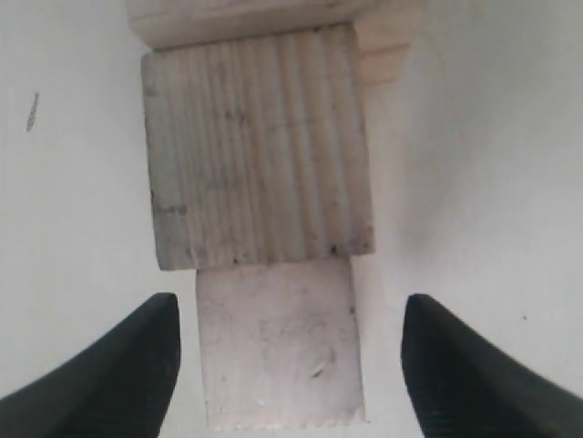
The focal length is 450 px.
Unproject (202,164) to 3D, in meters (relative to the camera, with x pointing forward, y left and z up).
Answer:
(0.097, 0.019, 0.008)

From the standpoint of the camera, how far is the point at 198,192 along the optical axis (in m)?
0.097

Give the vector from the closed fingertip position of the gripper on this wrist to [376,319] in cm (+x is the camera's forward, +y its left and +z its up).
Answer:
(2.3, -2.8, -0.6)

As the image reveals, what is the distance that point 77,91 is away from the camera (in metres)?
0.157

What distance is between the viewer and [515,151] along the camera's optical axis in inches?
5.45

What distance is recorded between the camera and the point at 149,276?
153 mm

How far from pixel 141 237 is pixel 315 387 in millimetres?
84

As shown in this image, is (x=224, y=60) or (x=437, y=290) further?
(x=437, y=290)

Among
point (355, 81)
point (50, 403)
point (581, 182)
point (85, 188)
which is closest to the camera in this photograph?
point (50, 403)

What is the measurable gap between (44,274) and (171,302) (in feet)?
0.246

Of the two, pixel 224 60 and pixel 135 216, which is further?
pixel 135 216

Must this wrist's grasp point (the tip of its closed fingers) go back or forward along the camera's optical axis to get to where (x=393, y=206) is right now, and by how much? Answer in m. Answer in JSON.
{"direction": "forward", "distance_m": 0.023}

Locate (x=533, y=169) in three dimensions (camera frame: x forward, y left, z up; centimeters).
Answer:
(13.8, -7.4, 1.0)

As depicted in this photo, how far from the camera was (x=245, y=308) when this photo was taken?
0.101 m

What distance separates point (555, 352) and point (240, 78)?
12.3 centimetres

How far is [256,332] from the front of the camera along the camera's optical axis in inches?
3.94

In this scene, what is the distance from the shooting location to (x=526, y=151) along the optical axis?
13.8 cm

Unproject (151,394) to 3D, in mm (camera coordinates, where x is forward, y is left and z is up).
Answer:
(98, 30, -42)

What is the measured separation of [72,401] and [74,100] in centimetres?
11.7

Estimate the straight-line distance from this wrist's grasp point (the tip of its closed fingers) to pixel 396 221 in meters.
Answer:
0.048

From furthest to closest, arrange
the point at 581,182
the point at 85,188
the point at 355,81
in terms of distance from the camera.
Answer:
1. the point at 85,188
2. the point at 581,182
3. the point at 355,81

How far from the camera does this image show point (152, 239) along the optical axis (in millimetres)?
153

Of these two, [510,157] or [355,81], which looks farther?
[510,157]

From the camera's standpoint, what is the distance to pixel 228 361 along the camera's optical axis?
101 millimetres

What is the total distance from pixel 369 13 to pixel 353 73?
1.2 centimetres

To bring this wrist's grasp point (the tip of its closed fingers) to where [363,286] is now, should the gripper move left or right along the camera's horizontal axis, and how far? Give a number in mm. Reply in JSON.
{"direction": "right", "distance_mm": 24}
